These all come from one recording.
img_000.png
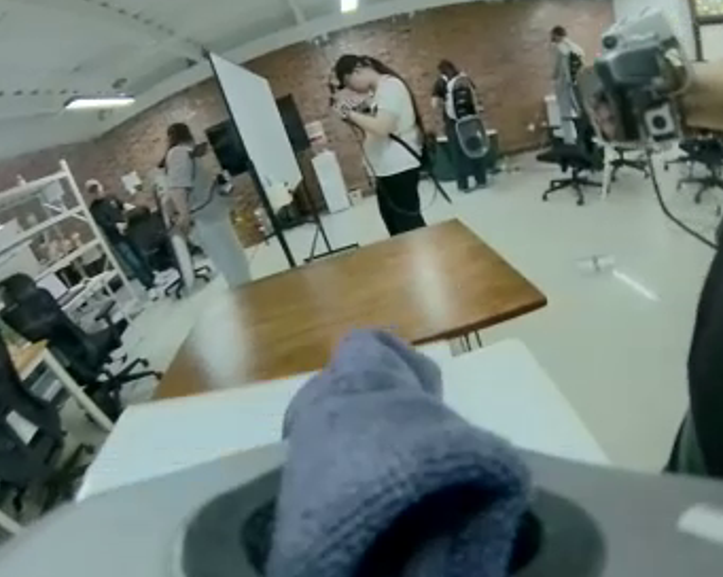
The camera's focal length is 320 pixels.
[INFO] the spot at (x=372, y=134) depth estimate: 174 centimeters
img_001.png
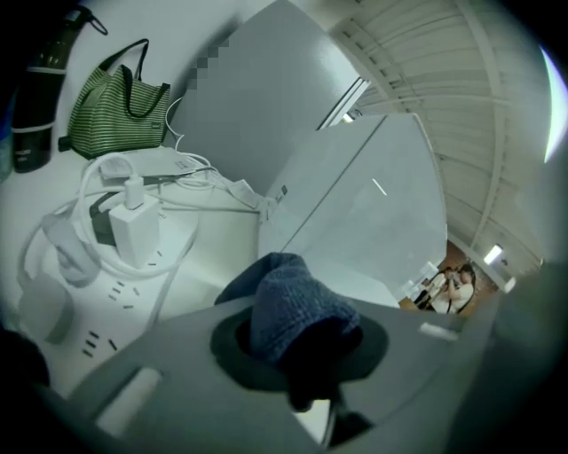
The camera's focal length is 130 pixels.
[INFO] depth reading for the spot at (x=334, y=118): 45 centimeters
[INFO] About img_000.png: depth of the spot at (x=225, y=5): 255 centimeters
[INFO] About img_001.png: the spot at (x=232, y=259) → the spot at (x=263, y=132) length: 45 centimeters
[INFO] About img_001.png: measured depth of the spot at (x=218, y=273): 16 centimeters
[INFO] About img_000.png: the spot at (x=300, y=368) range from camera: 67 centimeters
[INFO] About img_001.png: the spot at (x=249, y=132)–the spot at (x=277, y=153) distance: 13 centimeters
